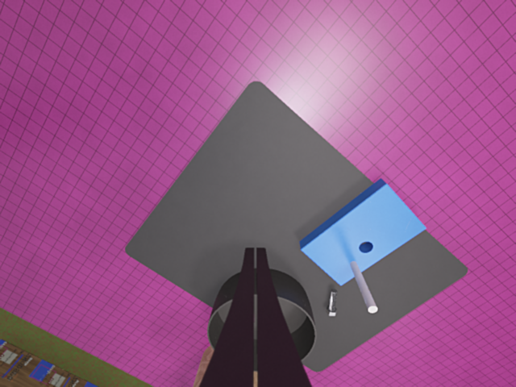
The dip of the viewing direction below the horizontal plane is 66 deg.
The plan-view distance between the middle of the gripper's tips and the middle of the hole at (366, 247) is 0.109 meters.
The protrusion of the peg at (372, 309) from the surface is 0.051 meters.
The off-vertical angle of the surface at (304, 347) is 1 deg.
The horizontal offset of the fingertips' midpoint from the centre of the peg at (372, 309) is 0.114 meters.
